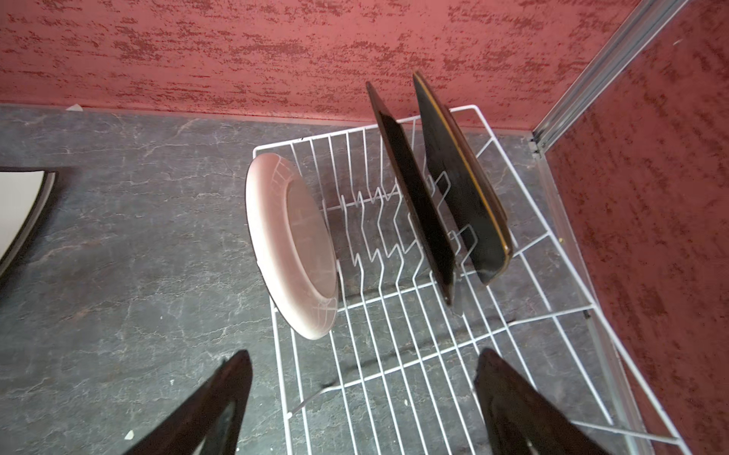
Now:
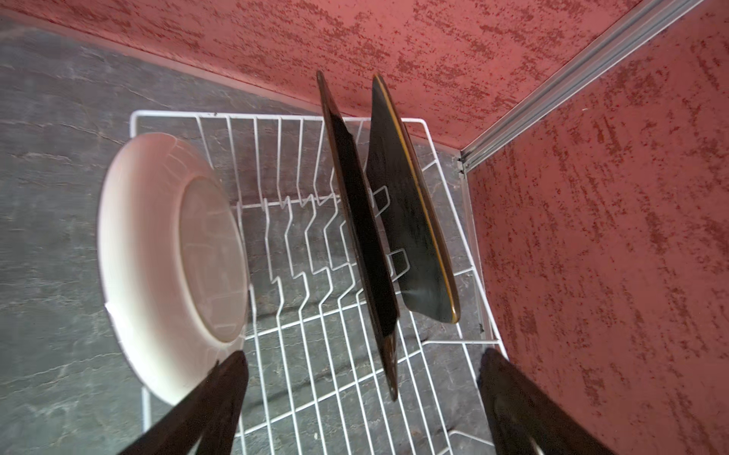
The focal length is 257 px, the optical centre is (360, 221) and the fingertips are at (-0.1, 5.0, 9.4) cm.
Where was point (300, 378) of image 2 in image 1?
[387, 349]
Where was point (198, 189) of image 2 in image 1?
[295, 188]
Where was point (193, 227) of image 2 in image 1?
[295, 217]
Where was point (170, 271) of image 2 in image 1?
[287, 243]
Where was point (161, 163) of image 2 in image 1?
[273, 170]
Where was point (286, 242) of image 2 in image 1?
[363, 234]
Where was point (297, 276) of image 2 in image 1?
[374, 257]
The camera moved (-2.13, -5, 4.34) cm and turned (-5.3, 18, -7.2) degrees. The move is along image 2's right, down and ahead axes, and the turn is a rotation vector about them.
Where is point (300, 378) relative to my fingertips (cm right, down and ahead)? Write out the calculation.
In image 1: (387, 349)
Lens distortion: small
With the camera's turn undone = (387, 349) rotated by (5.3, -18, 7.2) degrees = (291, 321)
Shift in y = 321 − 378 = -57 px
Pixels from centre = 321 − 221 = 100 px
Depth = (focal length × move down − pixels from centre × move ahead) ÷ shift = (257 × (-5) − 100 × 4.34) ÷ (-57) = (-1285 − 434) ÷ (-57) = -1719 ÷ (-57) = 30.2 cm
Right of the camera ≈ -6.9 cm
Down from the camera ≈ 17.3 cm
From the fingertips = (right, down, depth) − fingertips = (-6.9, 17.3, 30.2) − (-0.1, 5.0, 9.4) = (-6.8, 12.3, 20.8) cm
If I closed now, would that point be between the fingertips? no
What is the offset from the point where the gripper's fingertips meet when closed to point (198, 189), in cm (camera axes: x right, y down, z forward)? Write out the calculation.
In image 1: (295, 188)
Lens distortion: small
With the camera's turn undone = (295, 188) rotated by (5.3, -18, 7.2) degrees = (203, 142)
Shift in y = 142 − 189 = -47 px
Pixels from centre = 142 − 221 = -79 px
Depth = (focal length × move down − pixels from centre × move ahead) ÷ shift = (257 × (-5) − (-79) × 4.34) ÷ (-47) = (-1285 − (-342.86)) ÷ (-47) = -942.14 ÷ (-47) = 20.0 cm
Right of the camera = (x − centre x) × depth ÷ focal length = (198 − 360) × 20.0 ÷ 257 = -12.6 cm
Down from the camera = (y − centre y) × depth ÷ focal length = (189 − 221) × 20.0 ÷ 257 = -2.5 cm
From the fingertips = (right, down, depth) − fingertips = (-12.6, -2.5, 20.0) − (-0.1, 5.0, 9.4) = (-12.5, -7.5, 10.6) cm
If I closed now, would that point be between the fingertips? no
